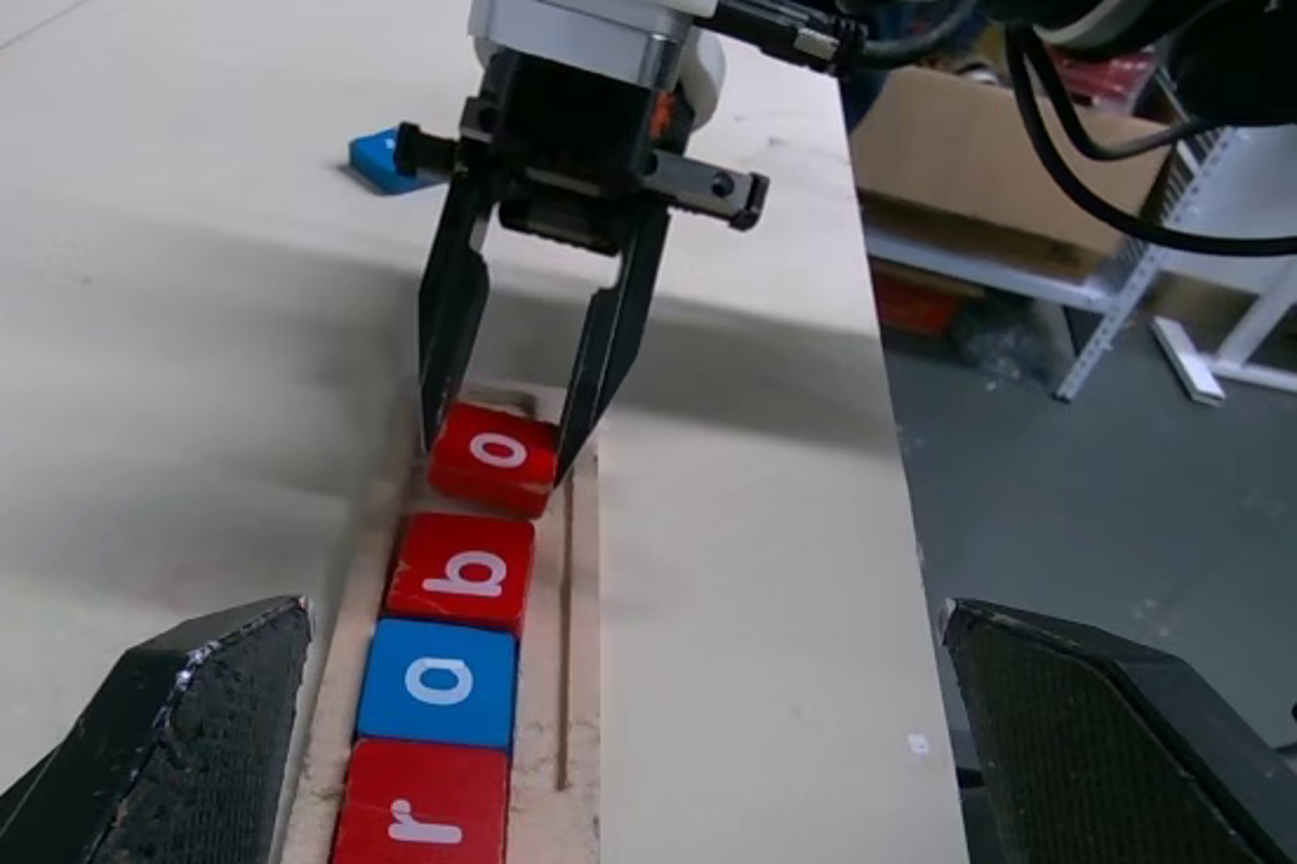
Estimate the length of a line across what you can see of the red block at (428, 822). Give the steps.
Actual span ≈ 3.1 cm
Edges: (341, 816), (505, 829)
Span in the image = √((505 − 341)² + (829 − 816)²) = 165 px
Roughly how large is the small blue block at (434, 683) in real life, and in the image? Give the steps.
Actual span ≈ 3.2 cm
Edges: (364, 676), (514, 692)
Span in the image = √((514 − 364)² + (692 − 676)²) = 151 px
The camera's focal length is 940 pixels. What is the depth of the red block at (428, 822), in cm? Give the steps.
Distance = focal length × actual span ÷ span in the image = 940 × 3.1 ÷ 165 = 17.7 cm
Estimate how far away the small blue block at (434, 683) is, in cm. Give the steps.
Distance = focal length × actual span ÷ span in the image = 940 × 3.2 ÷ 151 = 19.9 cm
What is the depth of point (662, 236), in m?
0.242
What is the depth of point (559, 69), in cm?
21.9
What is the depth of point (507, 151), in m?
0.232
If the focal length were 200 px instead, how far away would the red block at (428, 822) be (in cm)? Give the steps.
Distance = focal length × actual span ÷ span in the image = 200 × 3.1 ÷ 165 = 3.8 cm
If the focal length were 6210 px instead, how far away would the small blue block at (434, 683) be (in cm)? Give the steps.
Distance = focal length × actual span ÷ span in the image = 6210 × 3.2 ÷ 151 = 131.6 cm
